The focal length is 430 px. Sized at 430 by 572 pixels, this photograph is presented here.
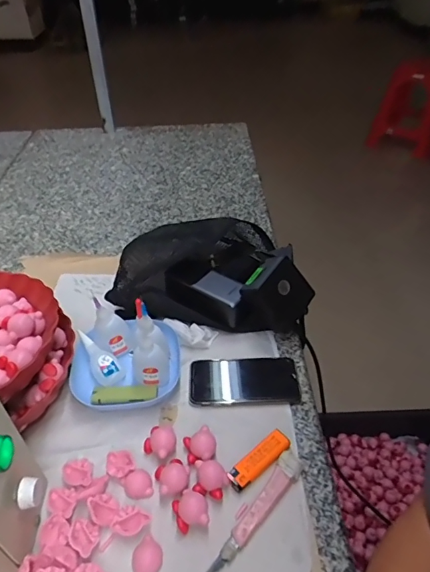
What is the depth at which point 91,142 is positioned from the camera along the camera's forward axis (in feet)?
3.835

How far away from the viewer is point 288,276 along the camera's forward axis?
0.586 metres

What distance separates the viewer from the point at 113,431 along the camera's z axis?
51.2cm

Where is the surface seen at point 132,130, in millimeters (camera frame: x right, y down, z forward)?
(-233, -437, 1221)

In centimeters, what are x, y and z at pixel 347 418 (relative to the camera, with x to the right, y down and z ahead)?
(37.2, 37.3, 122.3)

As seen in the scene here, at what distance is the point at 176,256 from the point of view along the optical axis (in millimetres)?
659

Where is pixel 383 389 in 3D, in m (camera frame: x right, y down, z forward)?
(0.549, 0.336, 1.421)

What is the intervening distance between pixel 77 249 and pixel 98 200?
0.177m

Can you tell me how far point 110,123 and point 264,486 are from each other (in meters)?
1.047

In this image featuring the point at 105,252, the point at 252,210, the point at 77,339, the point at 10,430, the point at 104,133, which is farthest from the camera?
the point at 104,133

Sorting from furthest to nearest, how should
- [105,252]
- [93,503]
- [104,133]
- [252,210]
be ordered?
[104,133] → [252,210] → [105,252] → [93,503]

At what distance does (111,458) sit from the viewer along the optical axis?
477 millimetres

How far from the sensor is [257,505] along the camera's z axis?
436 millimetres

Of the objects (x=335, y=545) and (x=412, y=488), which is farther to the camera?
(x=412, y=488)

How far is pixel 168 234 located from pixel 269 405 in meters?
0.321

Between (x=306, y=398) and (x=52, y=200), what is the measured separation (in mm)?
686

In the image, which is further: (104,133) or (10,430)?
(104,133)

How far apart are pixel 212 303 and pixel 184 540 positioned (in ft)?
0.964

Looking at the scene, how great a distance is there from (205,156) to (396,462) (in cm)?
94.2

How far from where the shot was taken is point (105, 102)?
115.3 centimetres

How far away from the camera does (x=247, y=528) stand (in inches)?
16.57

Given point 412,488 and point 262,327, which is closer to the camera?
point 262,327

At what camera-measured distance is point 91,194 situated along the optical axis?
0.950m
